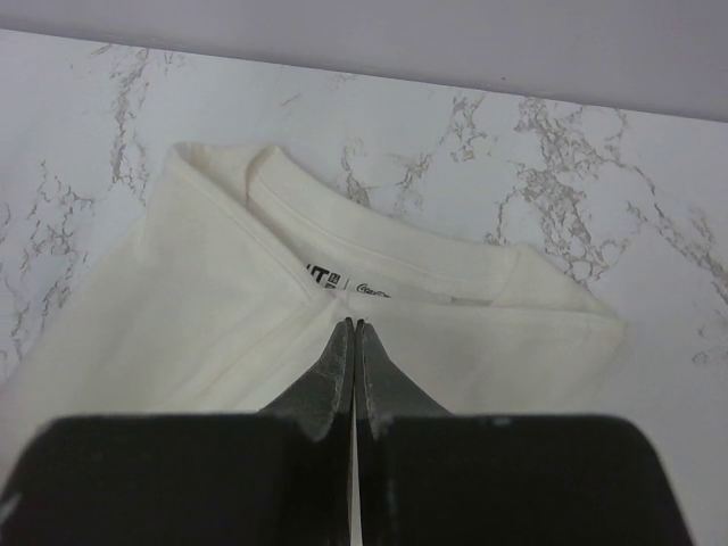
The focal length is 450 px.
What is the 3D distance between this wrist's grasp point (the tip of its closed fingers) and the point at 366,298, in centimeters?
6.7

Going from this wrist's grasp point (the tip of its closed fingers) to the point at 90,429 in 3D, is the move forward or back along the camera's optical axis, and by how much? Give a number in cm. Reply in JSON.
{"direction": "back", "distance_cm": 11.5}

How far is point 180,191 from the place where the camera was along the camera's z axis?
23.7cm

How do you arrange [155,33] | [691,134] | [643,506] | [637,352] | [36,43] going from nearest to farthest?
[643,506]
[637,352]
[691,134]
[155,33]
[36,43]

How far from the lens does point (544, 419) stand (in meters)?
0.034

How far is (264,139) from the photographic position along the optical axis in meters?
0.258

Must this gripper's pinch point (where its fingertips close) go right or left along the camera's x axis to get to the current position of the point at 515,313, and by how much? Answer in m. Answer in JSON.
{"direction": "right", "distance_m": 0.073}

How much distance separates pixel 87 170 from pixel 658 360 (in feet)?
1.054

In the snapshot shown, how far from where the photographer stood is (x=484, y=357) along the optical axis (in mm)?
199

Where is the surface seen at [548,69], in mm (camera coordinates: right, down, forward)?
(98, -107, 231)

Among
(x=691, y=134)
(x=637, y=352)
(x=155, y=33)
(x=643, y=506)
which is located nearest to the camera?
(x=643, y=506)

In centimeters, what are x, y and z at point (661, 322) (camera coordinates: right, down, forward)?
(13.2, 2.1, 19.5)

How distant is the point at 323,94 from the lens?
0.264m

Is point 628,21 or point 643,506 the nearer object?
point 643,506

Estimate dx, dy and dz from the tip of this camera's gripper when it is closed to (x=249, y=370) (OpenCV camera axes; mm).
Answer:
(-49, 23, 52)

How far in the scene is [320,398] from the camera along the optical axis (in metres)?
0.086

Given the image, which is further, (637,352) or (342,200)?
(342,200)

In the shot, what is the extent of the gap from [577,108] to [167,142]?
0.774 ft

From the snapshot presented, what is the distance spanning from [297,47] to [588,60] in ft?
0.536

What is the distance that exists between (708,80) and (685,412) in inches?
6.12

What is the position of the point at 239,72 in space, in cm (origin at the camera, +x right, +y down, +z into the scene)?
(-7.7, -12.7, 27.9)

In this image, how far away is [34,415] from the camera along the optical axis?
0.677 feet

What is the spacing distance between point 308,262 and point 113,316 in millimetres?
103

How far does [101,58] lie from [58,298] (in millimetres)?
173

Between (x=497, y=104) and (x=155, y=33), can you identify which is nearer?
(x=497, y=104)

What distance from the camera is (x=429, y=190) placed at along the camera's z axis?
0.233m

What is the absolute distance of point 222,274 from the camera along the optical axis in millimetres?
226
